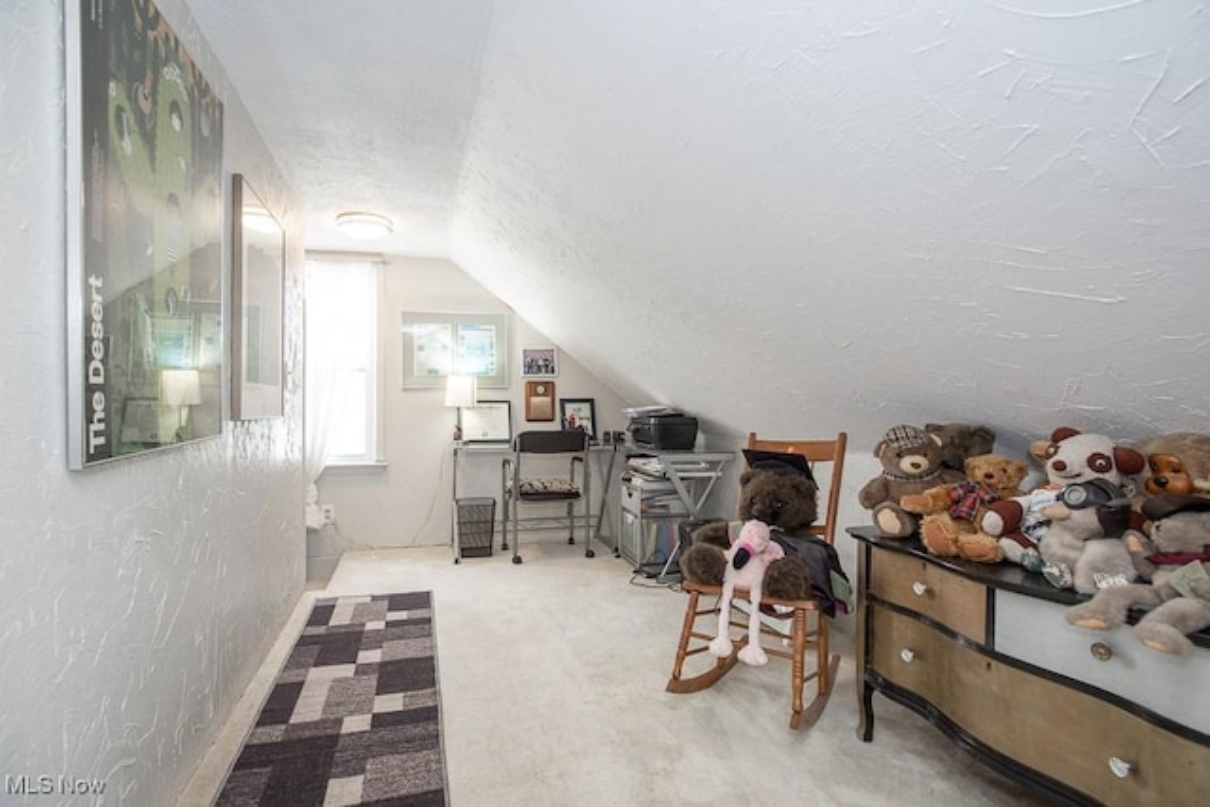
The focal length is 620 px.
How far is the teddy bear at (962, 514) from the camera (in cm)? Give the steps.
Endpoints: (903, 496), (1017, 496)
True size ≈ 30.6 cm
Size in pixels = 1017 - 903 = 114 px
Distance = focal length * true size / size in pixels = 620 * 30.6 / 114 = 166.4 cm
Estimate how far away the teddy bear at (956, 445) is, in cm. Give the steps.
Endpoints: (928, 432), (994, 432)
True size ≈ 19.8 cm
Size in pixels = 994 - 928 = 66 px
Distance = focal length * true size / size in pixels = 620 * 19.8 / 66 = 186.0 cm
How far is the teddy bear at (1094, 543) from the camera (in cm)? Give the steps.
Endpoints: (1090, 479), (1089, 595)
True size ≈ 25.1 cm
Size in pixels = sqrt((1090 - 1089)^2 + (595 - 479)^2) = 116 px
Distance = focal length * true size / size in pixels = 620 * 25.1 / 116 = 134.2 cm
